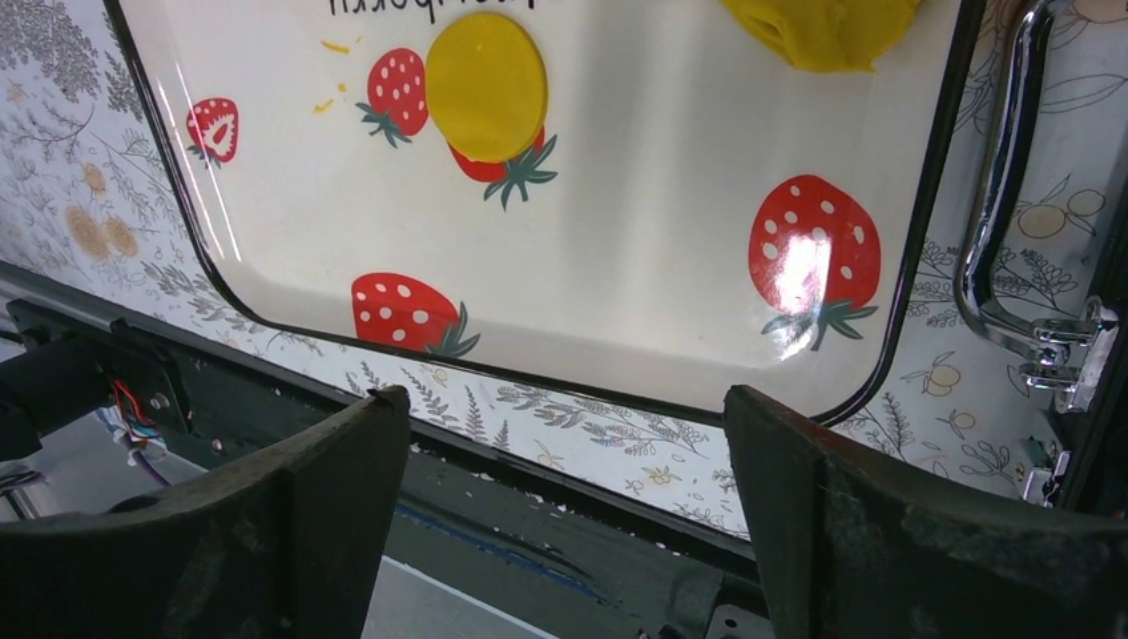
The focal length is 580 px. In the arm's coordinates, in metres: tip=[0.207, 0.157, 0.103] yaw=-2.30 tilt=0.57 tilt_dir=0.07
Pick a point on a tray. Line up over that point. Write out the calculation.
Tray: pixel (639, 266)
Going straight down, the gripper lands at: (671, 265)
Offset right in the image ≈ -0.012 m
Offset up in the image ≈ -0.003 m
Image right, in the arm's axes = (cos(yaw), sin(yaw)) = (cos(-2.30), sin(-2.30)) = (-0.666, -0.746)
Image up, in the arm's axes = (-sin(yaw), cos(yaw)) = (0.746, -0.666)
Move = offset right × image right + offset up × image up = -0.012 × (-0.666, -0.746) + (-0.003) × (0.746, -0.666) = (0.006, 0.011) m
New position = tip + move = (0.207, 0.157) + (0.006, 0.011) = (0.213, 0.168) m
Distance to move = √(0.006² + 0.011²) = 0.013 m
Lined up already (within 0.02 m)? 0.013 < 0.02, so yes
